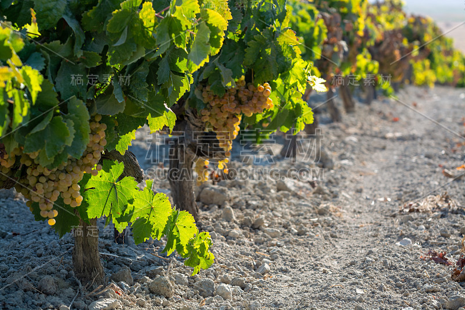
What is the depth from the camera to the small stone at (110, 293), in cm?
562.9
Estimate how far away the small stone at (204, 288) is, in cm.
653.9
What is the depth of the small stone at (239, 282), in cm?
685.9
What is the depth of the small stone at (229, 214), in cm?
910.2
